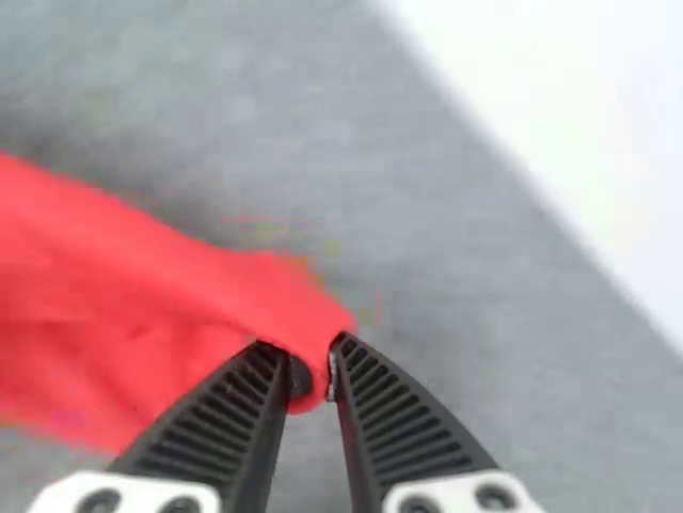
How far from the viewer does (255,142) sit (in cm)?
34.3

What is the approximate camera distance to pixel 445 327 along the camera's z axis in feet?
1.270

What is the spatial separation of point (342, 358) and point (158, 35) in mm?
296

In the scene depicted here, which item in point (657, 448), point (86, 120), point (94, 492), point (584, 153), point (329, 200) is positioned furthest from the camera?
point (657, 448)

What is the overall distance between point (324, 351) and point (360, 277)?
0.783 feet

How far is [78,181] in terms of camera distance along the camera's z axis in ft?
0.973

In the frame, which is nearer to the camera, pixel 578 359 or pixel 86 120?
pixel 86 120

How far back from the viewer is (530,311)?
42.2 centimetres

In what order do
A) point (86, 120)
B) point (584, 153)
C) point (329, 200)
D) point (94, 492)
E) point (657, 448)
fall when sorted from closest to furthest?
1. point (94, 492)
2. point (86, 120)
3. point (329, 200)
4. point (584, 153)
5. point (657, 448)

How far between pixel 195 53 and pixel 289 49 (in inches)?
2.69

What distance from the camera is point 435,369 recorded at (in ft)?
1.243

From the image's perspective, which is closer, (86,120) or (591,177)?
(86,120)

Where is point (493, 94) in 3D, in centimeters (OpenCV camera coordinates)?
(12.3, -14.1, 42.0)

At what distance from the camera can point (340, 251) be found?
1.180ft

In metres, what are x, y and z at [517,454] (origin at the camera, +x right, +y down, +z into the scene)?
(0.136, 0.163, 0.399)

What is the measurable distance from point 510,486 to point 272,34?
0.354 meters

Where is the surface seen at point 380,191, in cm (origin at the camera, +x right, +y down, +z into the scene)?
(2.2, -5.1, 37.8)

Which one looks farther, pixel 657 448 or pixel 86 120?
pixel 657 448

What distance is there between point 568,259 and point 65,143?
410 mm

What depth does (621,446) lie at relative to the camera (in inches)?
17.53

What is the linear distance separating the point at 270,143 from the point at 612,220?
311mm

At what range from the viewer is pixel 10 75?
288 mm

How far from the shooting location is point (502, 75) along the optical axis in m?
0.409
